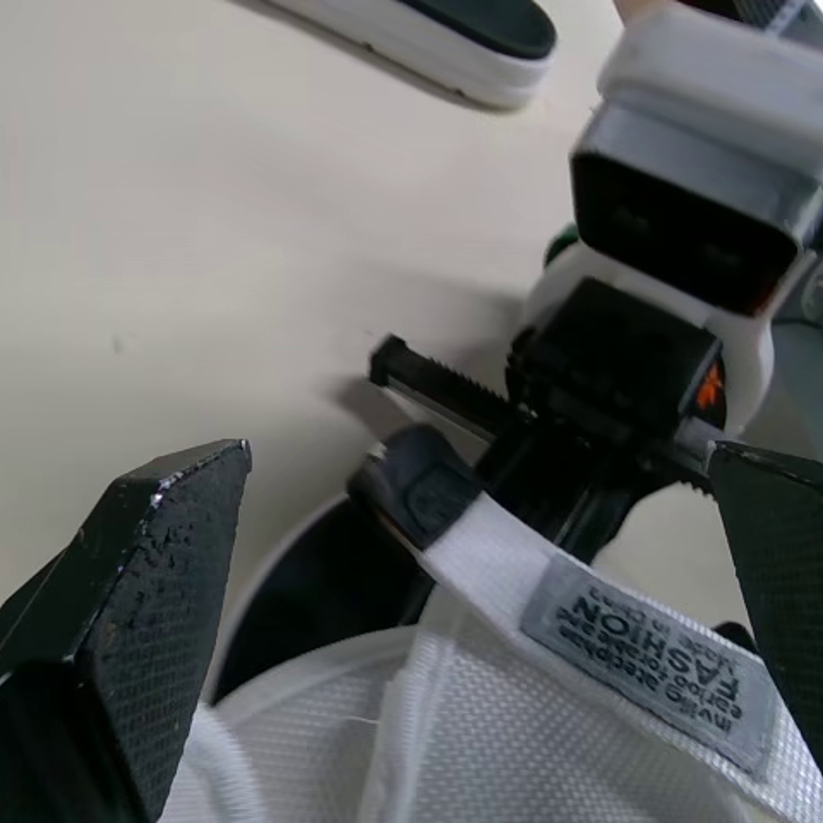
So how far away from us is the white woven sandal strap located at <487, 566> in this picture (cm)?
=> It's about 11.4 centimeters away.
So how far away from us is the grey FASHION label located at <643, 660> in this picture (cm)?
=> It's about 10.6 centimeters away.
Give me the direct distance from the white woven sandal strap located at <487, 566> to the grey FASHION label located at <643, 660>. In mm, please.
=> 29 millimeters or so.
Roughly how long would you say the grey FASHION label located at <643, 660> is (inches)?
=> 1.6 inches, roughly.
